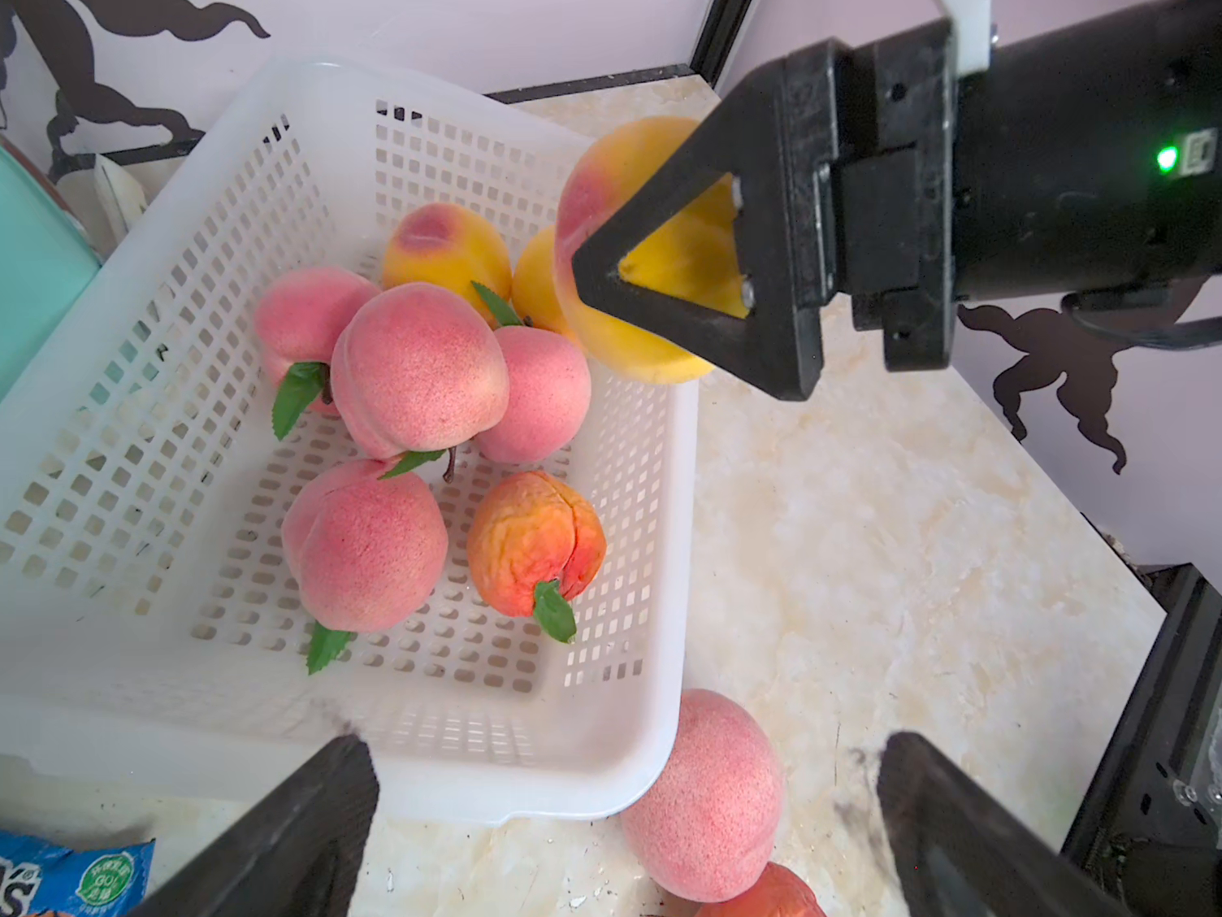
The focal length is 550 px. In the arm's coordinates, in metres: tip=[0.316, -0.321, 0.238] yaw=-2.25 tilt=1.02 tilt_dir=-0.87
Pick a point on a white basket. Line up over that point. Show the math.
White basket: pixel (44, 666)
Going straight down, the gripper lands at: (521, 783)
Gap right in the picture: about -0.159 m
Gap up in the picture: about 0.031 m
Picture right, in the arm's axes = (cos(yaw), sin(yaw)) = (cos(-2.25), sin(-2.25)) = (-0.628, -0.778)
Picture up, in the arm's axes = (-sin(yaw), cos(yaw)) = (0.778, -0.628)
Move = gap right * picture right + gap up * picture up = -0.159 * (-0.628, -0.778) + 0.031 * (0.778, -0.628) = (0.124, 0.104) m
Target = tip + move = (0.316, -0.321) + (0.124, 0.104) = (0.440, -0.217) m
Length of the move = sqrt(0.124^2 + 0.104^2) = 0.162 m
Lined up before the move (within 0.02 m)? 0.162 >= 0.02, so no
